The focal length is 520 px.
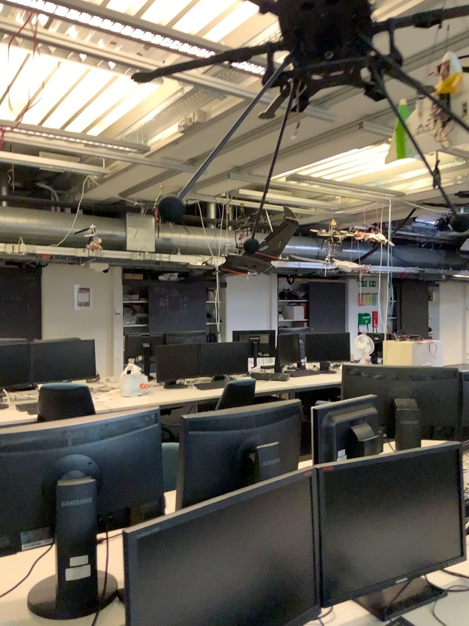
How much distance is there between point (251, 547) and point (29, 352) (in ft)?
12.1

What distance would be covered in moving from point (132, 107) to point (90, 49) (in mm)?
1613

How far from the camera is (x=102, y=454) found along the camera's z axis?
5.03 ft

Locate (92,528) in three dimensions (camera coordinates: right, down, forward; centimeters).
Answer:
(-39, 60, 143)

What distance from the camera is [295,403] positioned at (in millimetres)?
2027

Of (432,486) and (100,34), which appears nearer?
(432,486)

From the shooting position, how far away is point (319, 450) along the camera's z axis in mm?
2012

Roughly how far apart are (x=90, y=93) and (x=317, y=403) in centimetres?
310

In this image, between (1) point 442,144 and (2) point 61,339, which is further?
(2) point 61,339

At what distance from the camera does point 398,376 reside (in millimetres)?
2512

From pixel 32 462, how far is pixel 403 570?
111cm

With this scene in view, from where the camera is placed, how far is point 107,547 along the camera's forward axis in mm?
1648

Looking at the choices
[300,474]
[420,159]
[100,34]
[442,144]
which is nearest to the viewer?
[300,474]

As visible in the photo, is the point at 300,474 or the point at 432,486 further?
the point at 432,486

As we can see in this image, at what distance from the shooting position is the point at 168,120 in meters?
4.18

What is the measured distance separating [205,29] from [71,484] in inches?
99.6

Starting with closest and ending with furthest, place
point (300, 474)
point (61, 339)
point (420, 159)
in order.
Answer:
point (300, 474) < point (420, 159) < point (61, 339)

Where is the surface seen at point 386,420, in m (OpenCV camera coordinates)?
(0.69, 0.50, 2.39)

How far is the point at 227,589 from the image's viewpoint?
1.14m

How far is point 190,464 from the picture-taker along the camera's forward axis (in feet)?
5.56

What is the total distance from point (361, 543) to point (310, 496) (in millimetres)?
235

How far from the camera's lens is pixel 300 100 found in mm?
1386

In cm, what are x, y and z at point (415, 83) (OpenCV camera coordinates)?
(39, -50, 113)
